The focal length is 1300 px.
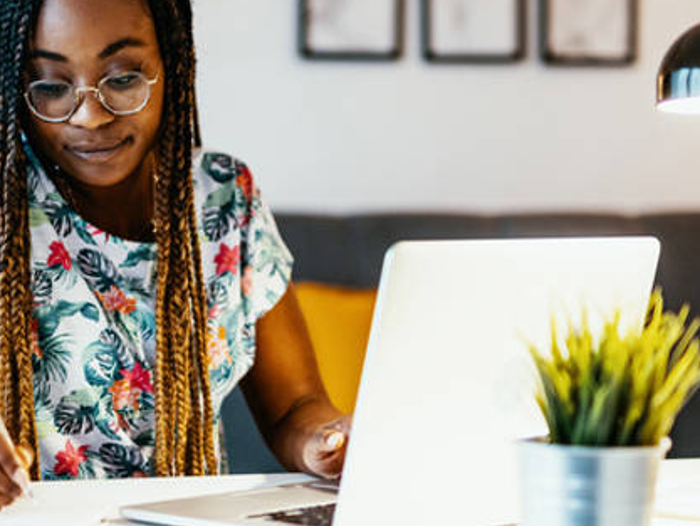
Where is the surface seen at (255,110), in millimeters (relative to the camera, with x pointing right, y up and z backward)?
(-199, 322, -2740)

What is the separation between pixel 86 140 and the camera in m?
1.28

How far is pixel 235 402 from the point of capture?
7.67ft

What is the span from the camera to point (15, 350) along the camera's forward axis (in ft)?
4.12

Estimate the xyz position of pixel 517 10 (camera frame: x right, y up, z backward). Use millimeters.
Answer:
(362, 544, -2840)

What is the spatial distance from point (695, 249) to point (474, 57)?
617 millimetres

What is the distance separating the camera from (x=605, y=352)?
2.73ft

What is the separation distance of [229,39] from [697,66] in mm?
1698

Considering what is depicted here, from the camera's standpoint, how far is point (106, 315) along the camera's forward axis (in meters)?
1.35

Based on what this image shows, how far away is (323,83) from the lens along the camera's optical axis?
109 inches

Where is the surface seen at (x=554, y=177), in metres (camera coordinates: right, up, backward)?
(0.45, 0.19, -2.89)

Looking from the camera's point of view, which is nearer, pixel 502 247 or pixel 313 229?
pixel 502 247

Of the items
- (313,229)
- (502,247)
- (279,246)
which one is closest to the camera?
(502,247)

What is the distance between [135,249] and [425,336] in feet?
1.90

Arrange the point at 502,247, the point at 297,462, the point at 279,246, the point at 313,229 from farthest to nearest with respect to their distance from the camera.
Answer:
1. the point at 313,229
2. the point at 279,246
3. the point at 297,462
4. the point at 502,247

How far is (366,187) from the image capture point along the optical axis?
110 inches

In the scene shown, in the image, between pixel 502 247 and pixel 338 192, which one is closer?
pixel 502 247

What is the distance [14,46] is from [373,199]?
158 centimetres

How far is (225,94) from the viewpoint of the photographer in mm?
2727

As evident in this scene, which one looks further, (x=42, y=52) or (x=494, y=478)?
(x=42, y=52)

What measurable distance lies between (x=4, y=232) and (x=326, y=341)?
1.12 meters

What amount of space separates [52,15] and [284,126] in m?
1.48

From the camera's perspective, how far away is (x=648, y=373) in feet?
2.70
